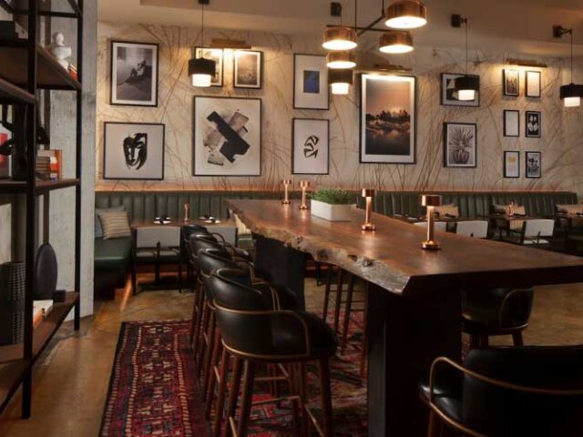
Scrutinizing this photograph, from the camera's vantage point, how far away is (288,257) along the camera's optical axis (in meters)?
3.87

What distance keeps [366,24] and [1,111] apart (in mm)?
5086

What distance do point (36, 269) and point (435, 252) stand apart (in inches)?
111

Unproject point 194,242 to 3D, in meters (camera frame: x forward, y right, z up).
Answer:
(3.53, -0.62, -0.15)

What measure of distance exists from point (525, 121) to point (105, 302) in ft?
23.3

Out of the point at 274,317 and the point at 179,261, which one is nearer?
the point at 274,317

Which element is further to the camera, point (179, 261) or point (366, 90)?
point (366, 90)

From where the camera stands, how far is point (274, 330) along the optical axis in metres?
2.27

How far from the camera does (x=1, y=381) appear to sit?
99.5 inches

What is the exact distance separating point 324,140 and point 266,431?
233 inches

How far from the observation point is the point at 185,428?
2.77 meters

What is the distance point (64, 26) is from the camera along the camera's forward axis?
4.53m

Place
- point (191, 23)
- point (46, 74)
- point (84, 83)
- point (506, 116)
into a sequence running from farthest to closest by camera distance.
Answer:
point (506, 116)
point (191, 23)
point (84, 83)
point (46, 74)

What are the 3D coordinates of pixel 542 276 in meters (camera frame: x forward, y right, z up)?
(1.74, 0.81, -0.19)

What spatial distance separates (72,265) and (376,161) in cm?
502

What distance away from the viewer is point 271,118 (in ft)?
26.2

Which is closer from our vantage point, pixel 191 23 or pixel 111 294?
pixel 111 294

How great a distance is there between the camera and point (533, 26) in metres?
7.92

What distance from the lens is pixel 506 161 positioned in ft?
29.4

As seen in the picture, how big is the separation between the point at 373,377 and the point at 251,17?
19.6 ft

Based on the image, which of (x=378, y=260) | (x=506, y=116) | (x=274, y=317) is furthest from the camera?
(x=506, y=116)

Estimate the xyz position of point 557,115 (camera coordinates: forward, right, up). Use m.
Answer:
(9.11, 4.48, 1.74)

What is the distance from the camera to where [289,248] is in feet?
12.7
